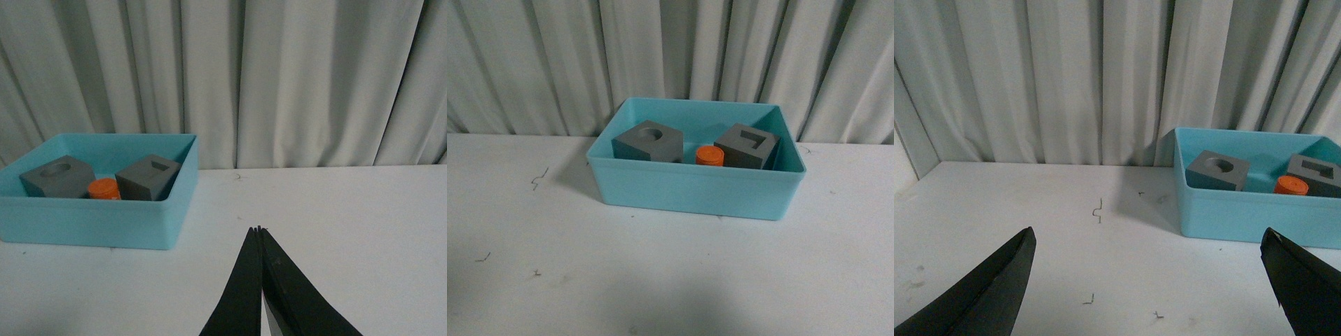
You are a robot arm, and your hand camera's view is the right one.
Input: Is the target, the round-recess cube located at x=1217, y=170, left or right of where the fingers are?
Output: Going by the photo, right.
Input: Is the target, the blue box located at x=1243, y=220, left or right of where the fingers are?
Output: Going by the photo, right.
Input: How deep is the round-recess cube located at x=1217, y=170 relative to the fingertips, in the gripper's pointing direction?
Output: The round-recess cube located at x=1217, y=170 is 13.9 in ahead.
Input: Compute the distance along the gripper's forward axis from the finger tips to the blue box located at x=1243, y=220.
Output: Roughly 10.1 in.
